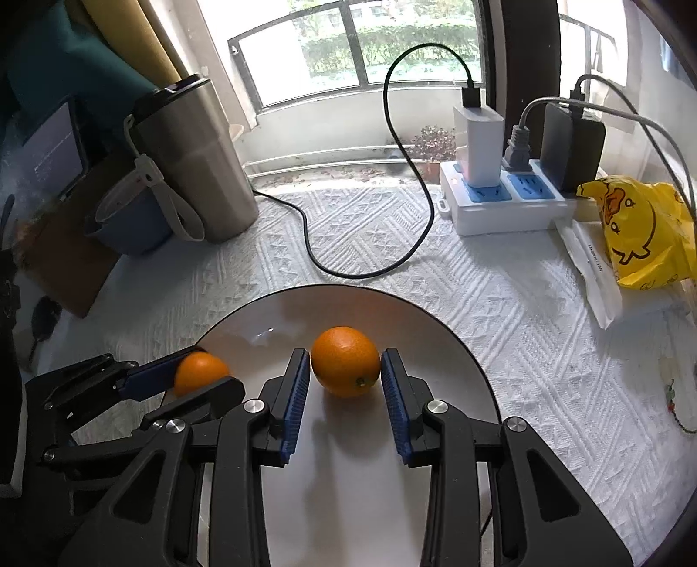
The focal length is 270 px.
**Depth reading at the point at (139,325)? [centimetres] Leave out the unit.**
20.9

**What is the Euclidean distance between the orange located at (346,361) and the point at (341,497)? [centimetres] Leave out the unit.**
7.0

**What's the depth of the orange located at (346,361) in this frame? [centimetres] Leave out the unit.**
11.2

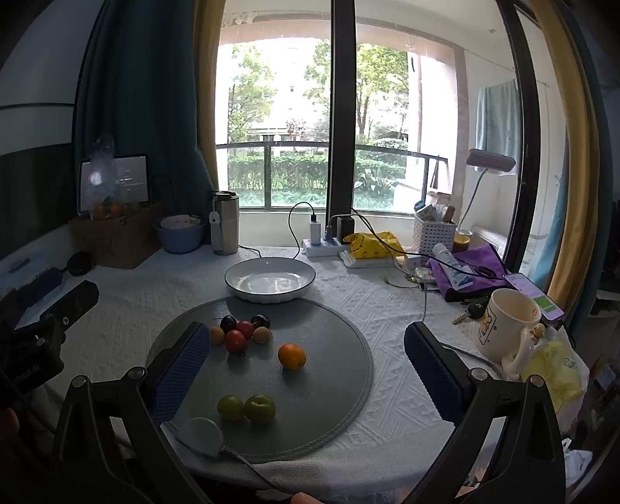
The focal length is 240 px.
**Depth reading at the empty white plate located at (269,278)? [centimetres] Leave out the unit.**
49.6

**What is the Euclidean distance between the round grey mat located at (329,372) and the steel tumbler located at (224,223)? [centimetres] Leave out the unit.**
45.2

**What's the depth of the orange located at (292,356) in this frame? [centimetres] Leave out the unit.**
26.6

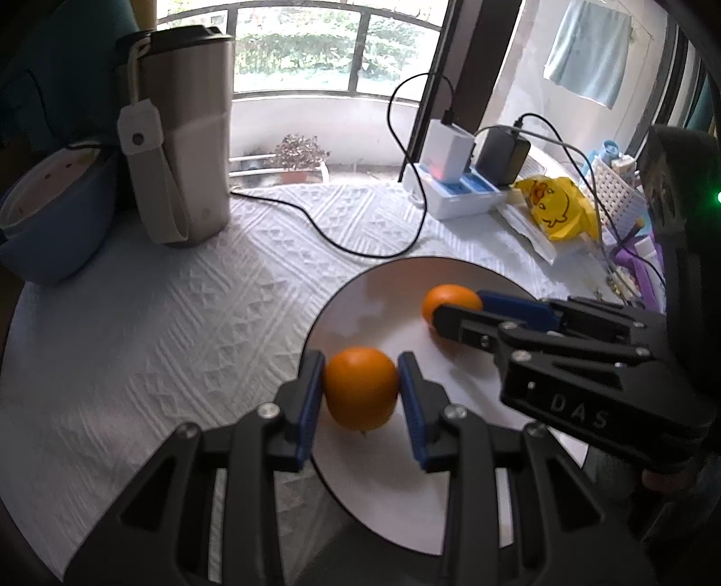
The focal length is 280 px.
**Depth reading at the point at (376,518)? [centimetres] Leave out the unit.**
8.2

**What is the Euclidean distance between the orange located at (360,388) and the point at (164,367)? [centimetres] Leave out the unit.**
11.9

**What's the depth of the point at (462,295) in this frame? [centimetres] Leave out the unit.**
15.2

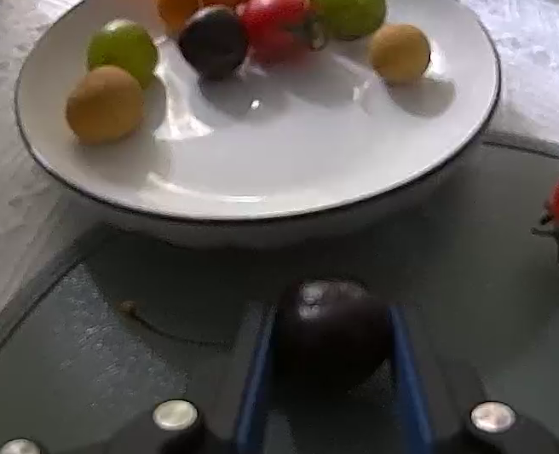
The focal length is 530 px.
**Depth reading at the white plate located at (314,185)? [centimetres] Leave out the unit.**
16.7

**What is the Euclidean distance between the point at (29,266) and the dark plum located at (333,334)? [centimetres] Leave out the unit.**
10.5

**What's the depth of the dark plum located at (333,334) in this frame? [centimetres] Leave out the unit.**
11.2

